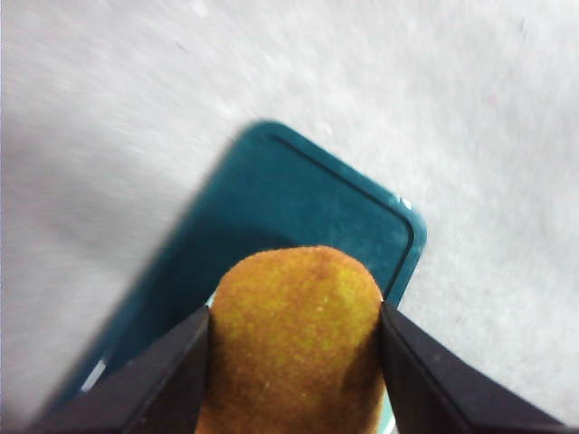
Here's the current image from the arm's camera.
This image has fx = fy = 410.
<question>How far forward until the jaws are level with the dark tray seen at (298, 199) in inches? A rough figure will do. Leave out the unit.</question>
<answer>8</answer>
<question>Is the robot's tool lined up with the dark tray seen at (298, 199), allowing 0.41 inches of error?</question>
<answer>No</answer>
<question>Could you estimate how far the yellowish fruit seen at (295, 335) is from the camera in inches? A rough figure will do. Leave out the unit.</question>
<answer>4</answer>
